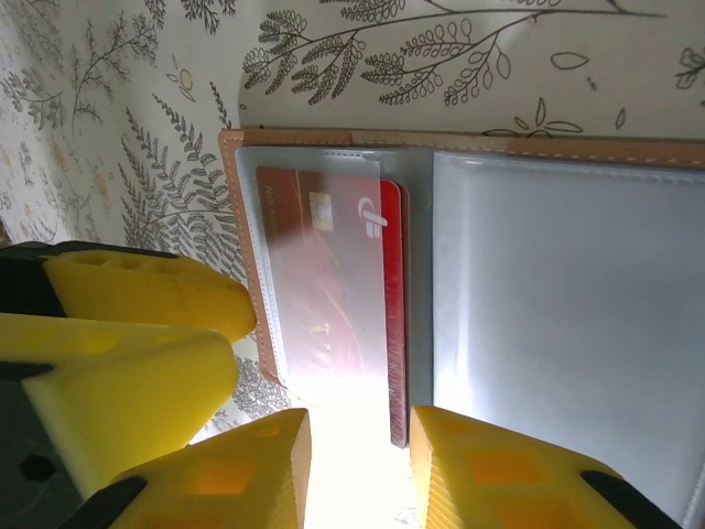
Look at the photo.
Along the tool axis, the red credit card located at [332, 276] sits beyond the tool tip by 0.046 metres.
